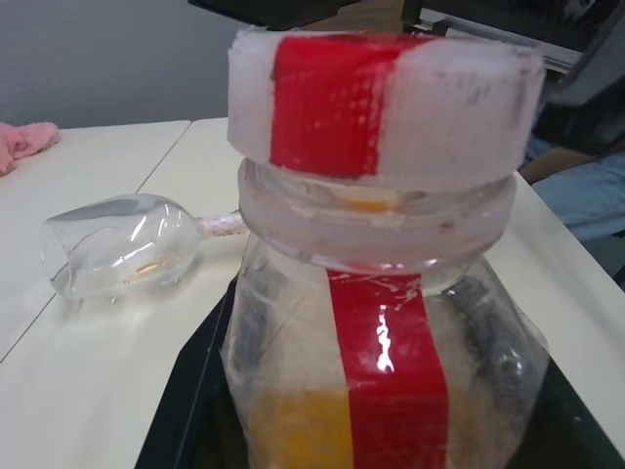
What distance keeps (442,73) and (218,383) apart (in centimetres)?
6.2

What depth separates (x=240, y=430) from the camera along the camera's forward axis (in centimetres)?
6.4

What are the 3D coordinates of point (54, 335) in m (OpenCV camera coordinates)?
(-0.169, 0.065, 0.248)

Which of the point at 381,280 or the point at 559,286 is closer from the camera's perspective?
the point at 381,280

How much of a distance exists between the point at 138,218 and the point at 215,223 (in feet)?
0.165

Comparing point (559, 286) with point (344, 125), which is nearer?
point (344, 125)

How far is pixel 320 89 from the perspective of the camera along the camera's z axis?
6.5 cm

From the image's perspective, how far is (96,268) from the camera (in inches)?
9.83

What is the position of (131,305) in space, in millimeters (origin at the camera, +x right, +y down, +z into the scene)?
(-125, 47, 264)

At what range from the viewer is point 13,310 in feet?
0.887

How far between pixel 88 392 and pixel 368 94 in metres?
0.229

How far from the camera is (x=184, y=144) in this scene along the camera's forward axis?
524mm

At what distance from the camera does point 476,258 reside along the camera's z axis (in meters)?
0.067

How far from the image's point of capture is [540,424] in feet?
0.208

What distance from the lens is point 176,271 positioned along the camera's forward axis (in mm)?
267

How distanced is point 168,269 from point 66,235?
0.068 metres

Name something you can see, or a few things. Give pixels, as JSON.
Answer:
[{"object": "wine glass", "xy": [122, 254]}]
